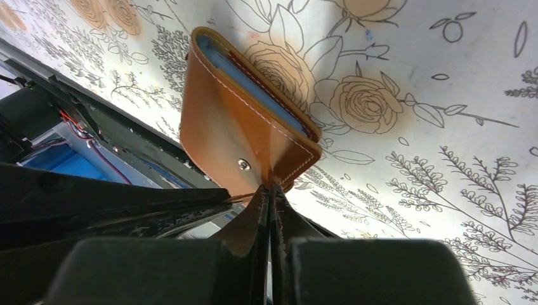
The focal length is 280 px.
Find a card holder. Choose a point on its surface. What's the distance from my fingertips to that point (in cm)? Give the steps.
Where the fingertips would meet: pixel (270, 189), depth ≈ 14.9 cm
Card holder: pixel (249, 136), depth ≈ 13.0 cm
Ahead = object depth − fingertip depth = 13.0 − 14.9 = -1.9 cm
Right of the fingertips ≈ -1.0 cm
Down from the fingertips ≈ -2.7 cm
Total distance = √(ahead² + right² + down²) = √((-1.9)² + (-1.0)² + (-2.7)²) = 3.4 cm
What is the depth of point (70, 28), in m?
0.213
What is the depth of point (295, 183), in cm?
17.5
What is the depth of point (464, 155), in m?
0.094
